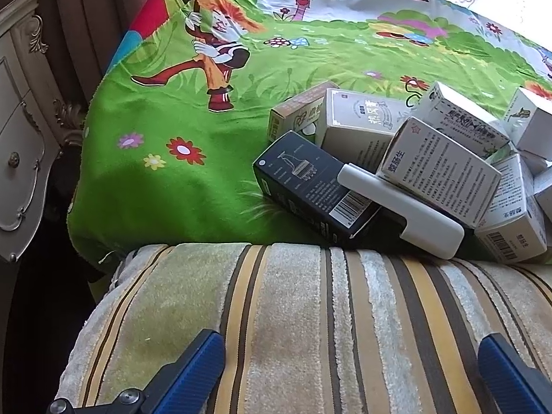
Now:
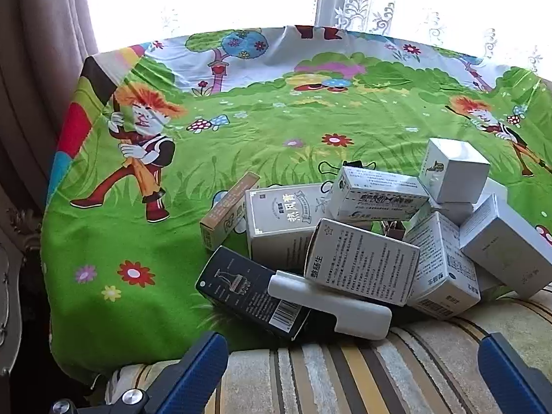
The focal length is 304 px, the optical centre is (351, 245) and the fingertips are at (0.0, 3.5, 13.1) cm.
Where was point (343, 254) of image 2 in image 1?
[426, 156]
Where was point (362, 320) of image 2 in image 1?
[432, 230]
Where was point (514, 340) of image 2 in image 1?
out of view
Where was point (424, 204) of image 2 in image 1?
[503, 146]
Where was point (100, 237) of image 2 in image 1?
[157, 111]
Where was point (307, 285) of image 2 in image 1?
[381, 181]
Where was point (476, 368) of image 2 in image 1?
[538, 313]
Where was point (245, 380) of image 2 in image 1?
[290, 265]
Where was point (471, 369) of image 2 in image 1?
[534, 311]
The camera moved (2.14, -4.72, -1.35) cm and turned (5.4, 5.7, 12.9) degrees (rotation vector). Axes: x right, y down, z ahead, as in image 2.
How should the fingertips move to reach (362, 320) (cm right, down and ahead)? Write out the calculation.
In image 1: (432, 230)
Lens distortion: small
With the camera's turn undone = (432, 230) rotated by (-5.4, -5.7, -12.9) degrees = (398, 245)
Parallax in y = 245 - 320 = -75 px
Pixels from centre = 245 - 245 = 0 px
Depth = (focal length * move down - pixels from centre * move ahead) / parallax = (304 * (-4.72) - 0 * (-1.35)) / (-75) = (-1434.88 - 0) / (-75) = -1434.88 / (-75) = 19.1 cm
Right of the camera ~ 0.7 cm
Down from the camera ~ 4.9 cm
From the fingertips = (right, down, depth) - fingertips = (0.7, 4.9, 19.1) - (0.0, 3.5, 13.1) = (0.7, 1.4, 6.0) cm
Is that point where the fingertips would close? no
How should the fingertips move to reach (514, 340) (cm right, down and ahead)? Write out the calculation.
In image 1: out of view, so can't triangulate
Estimated depth ~ 17.5 cm
Right of the camera ~ 10.9 cm
Down from the camera ~ 6.4 cm
From the fingertips = (right, down, depth) - fingertips = (10.9, 6.4, 17.5) - (0.0, 3.5, 13.1) = (10.9, 2.9, 4.4) cm
Is that point where the fingertips would close? no
